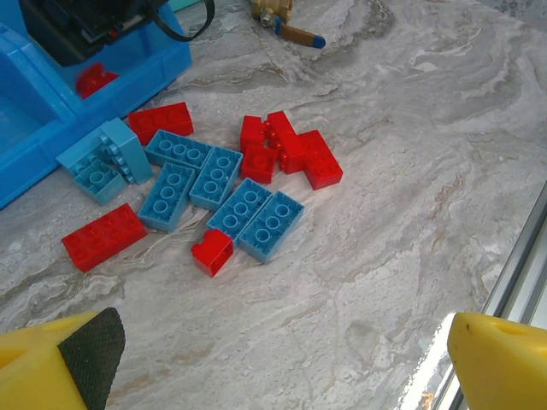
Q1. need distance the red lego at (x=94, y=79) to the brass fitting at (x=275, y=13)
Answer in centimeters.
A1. 26.7cm.

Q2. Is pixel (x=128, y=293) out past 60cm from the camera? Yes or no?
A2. No.

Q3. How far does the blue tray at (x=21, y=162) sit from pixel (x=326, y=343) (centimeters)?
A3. 31.1cm.

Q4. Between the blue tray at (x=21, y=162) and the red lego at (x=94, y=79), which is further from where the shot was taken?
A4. The red lego.

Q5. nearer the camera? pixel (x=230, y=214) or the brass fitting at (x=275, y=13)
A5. Pixel (x=230, y=214).

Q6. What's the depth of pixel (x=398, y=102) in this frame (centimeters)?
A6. 43.5cm.

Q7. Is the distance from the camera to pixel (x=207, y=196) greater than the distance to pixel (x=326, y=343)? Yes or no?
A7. Yes.

